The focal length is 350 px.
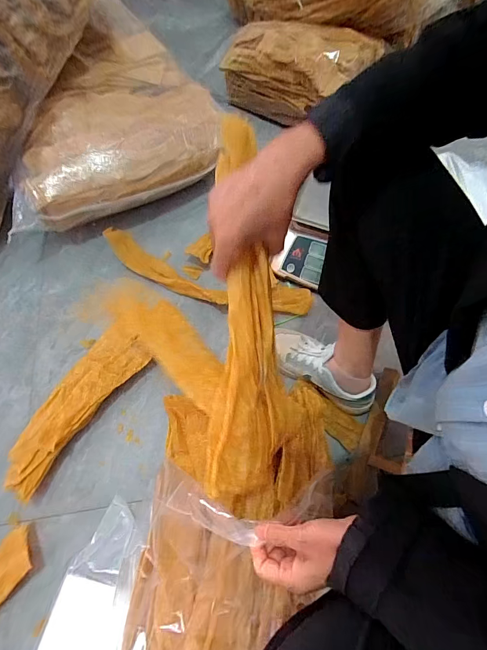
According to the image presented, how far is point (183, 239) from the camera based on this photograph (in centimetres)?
87.3

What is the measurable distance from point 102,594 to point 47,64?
0.998 m

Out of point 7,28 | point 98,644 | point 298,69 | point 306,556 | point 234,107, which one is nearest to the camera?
point 306,556

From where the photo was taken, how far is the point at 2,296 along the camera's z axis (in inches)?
32.15

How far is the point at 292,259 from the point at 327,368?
27.6cm

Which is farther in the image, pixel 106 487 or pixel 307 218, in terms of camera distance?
pixel 307 218

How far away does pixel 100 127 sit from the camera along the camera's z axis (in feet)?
2.436

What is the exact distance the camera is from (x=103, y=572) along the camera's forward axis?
574 mm

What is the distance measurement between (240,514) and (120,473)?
27.2cm

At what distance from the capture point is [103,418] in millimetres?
672

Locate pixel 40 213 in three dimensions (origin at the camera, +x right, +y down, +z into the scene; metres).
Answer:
(-0.431, -0.239, 0.731)

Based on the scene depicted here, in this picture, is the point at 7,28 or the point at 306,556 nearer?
the point at 306,556

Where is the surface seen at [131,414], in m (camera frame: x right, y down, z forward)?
(-0.218, 0.172, 0.680)

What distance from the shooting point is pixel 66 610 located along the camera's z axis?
0.552 meters

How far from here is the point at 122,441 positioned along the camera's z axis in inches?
26.15

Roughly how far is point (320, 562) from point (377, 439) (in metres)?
0.388

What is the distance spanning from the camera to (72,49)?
76.4 cm

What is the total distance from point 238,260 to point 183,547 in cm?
37.0

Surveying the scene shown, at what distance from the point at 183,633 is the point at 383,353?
574 millimetres

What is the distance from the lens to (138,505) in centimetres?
62.1

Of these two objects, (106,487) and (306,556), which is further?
(106,487)

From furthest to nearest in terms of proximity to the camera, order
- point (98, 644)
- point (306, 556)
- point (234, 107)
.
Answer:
point (234, 107) > point (98, 644) > point (306, 556)

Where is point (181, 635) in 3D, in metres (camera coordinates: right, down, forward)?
(-0.077, 0.385, 0.436)
